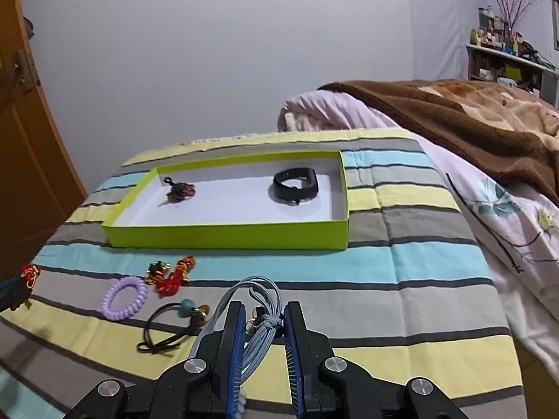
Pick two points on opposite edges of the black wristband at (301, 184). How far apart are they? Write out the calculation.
True size ~ 5.2 cm
Opposite edges: (274, 190), (317, 181)
Size in the image = sqrt((317 - 274)**2 + (190 - 181)**2) = 44 px
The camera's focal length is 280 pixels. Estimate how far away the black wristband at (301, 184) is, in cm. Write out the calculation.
Depth = focal length * true size / size in the image = 280 * 5.2 / 44 = 33.1 cm
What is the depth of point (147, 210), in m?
0.374
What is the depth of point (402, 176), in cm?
32.7
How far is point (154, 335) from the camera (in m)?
0.218
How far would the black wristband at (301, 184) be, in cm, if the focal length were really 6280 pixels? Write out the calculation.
Depth = focal length * true size / size in the image = 6280 * 5.2 / 44 = 742.2 cm
